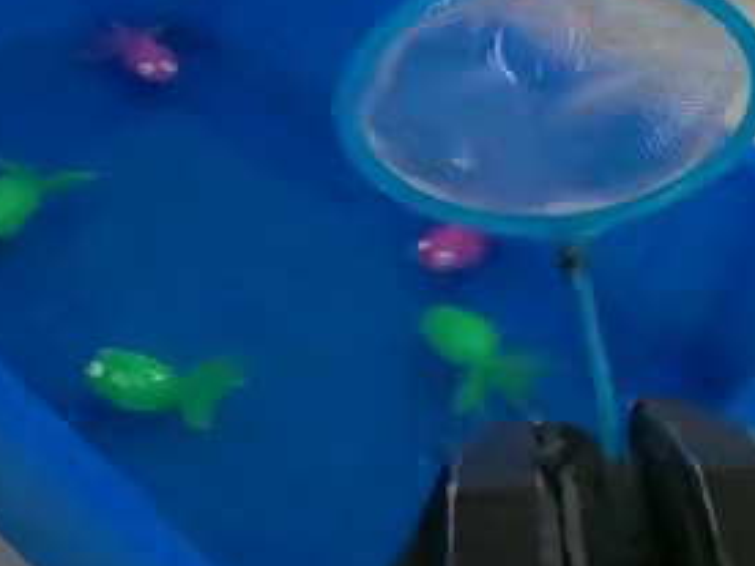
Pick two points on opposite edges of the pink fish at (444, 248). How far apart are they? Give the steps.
Real size: about 2.1 cm
Endpoints: (417, 248), (485, 248)
Size in the image = 485 - 417 = 68 px
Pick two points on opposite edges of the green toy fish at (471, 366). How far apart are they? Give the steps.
Real size: about 3.8 cm
Endpoints: (418, 325), (524, 407)
Size in the image = sqrt((524 - 418)^2 + (407 - 325)^2) = 134 px
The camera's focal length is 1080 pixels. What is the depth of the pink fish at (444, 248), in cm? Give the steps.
Distance = focal length * real size / size in the image = 1080 * 2.1 / 68 = 33.4 cm
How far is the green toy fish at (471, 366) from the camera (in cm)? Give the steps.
Distance = focal length * real size / size in the image = 1080 * 3.8 / 134 = 30.6 cm
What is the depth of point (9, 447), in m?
0.208
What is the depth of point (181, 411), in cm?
27.6
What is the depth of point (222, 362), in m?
0.287
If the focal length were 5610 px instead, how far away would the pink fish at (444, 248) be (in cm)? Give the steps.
Distance = focal length * real size / size in the image = 5610 * 2.1 / 68 = 173.2 cm
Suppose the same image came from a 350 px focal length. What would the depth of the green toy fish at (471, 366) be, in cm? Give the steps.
Distance = focal length * real size / size in the image = 350 * 3.8 / 134 = 9.9 cm
